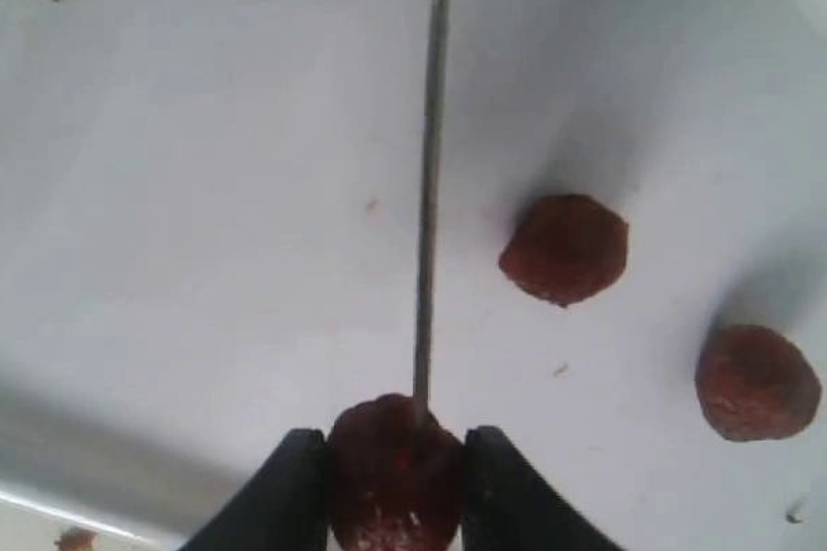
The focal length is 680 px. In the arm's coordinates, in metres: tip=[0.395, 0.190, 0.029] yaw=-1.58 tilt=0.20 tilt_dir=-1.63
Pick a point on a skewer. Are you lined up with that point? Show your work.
Skewer: pixel (428, 192)
Going straight down, the gripper lands at: (397, 479)
Gap right in the image ≈ 0.016 m
Gap up in the image ≈ 0.040 m
Image right, in the arm's axes = (cos(yaw), sin(yaw)) = (cos(-1.58), sin(-1.58)) = (-0.009, -1.000)
Image up, in the arm's axes = (-sin(yaw), cos(yaw)) = (1.000, -0.009)
Move = gap right * image right + gap up * image up = 0.016 * (-0.009, -1.000) + 0.040 * (1.000, -0.009) = (0.040, -0.016) m
Goal = tip + move = (0.395, 0.190) + (0.040, -0.016) = (0.435, 0.174) m
Length of the move = sqrt(0.040^2 + (-0.016)^2) = 0.043 m
Lined up (within 0.02 m)? 0.043 >= 0.02, so no
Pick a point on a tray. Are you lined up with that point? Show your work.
Tray: pixel (198, 192)
Going straight down, the gripper lands at: (397, 479)
Gap right in the image ≈ -0.032 m
Gap up in the image ≈ 0.042 m
Image right, in the arm's axes = (cos(yaw), sin(yaw)) = (cos(-1.58), sin(-1.58)) = (-0.009, -1.000)
Image up, in the arm's axes = (-sin(yaw), cos(yaw)) = (1.000, -0.009)
Move = gap right * image right + gap up * image up = -0.032 * (-0.009, -1.000) + 0.042 * (1.000, -0.009) = (0.042, 0.032) m
Goal = tip + move = (0.395, 0.190) + (0.042, 0.032) = (0.437, 0.222) m
Length of the move = sqrt(0.042^2 + 0.032^2) = 0.053 m
Lined up (within 0.02 m)? 0.053 >= 0.02, so no
